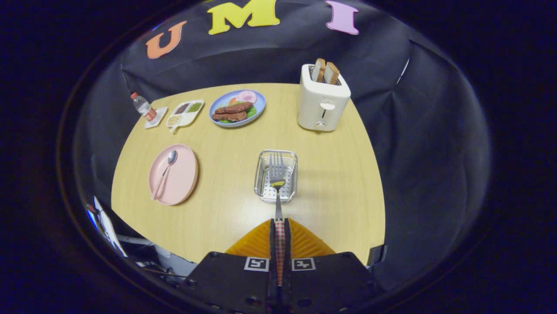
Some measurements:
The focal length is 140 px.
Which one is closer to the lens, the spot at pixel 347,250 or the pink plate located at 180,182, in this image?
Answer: the spot at pixel 347,250
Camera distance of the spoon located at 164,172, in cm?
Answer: approximately 33.1 centimetres
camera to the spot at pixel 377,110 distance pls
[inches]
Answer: approximately 28.2 inches
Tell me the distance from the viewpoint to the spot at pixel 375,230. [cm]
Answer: approximately 26.5 centimetres
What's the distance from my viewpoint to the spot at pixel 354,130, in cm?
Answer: approximately 43.8 centimetres
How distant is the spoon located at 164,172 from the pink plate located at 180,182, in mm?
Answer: approximately 91 millimetres
